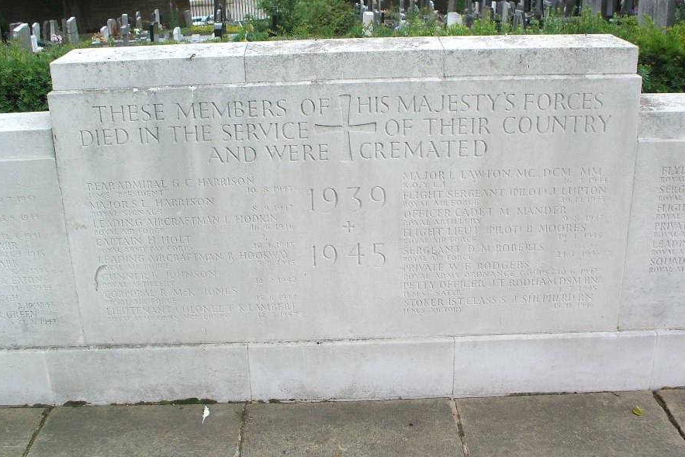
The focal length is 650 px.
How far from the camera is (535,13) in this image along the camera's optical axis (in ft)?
71.8

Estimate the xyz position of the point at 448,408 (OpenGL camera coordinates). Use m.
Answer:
(0.65, -1.12, -4.07)

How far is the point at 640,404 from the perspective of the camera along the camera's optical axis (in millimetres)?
4050

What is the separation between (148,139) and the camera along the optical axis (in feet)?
11.9

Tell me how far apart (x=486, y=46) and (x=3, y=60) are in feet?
13.1

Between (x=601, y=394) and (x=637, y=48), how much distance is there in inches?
83.5

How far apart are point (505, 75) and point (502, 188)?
64cm

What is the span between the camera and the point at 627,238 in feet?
12.9

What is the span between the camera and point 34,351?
4.03m

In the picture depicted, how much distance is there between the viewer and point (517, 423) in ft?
12.8

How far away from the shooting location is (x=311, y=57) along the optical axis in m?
3.54

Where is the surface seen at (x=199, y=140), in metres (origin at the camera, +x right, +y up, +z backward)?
(-0.80, 0.50, -3.64)

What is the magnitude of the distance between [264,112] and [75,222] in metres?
1.30

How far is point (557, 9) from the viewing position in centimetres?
941

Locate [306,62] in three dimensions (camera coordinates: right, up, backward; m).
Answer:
(-0.19, 0.91, -3.54)

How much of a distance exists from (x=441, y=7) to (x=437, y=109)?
30.4 metres

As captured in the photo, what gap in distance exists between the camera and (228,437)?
382 centimetres

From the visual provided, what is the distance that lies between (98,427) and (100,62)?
84.5 inches
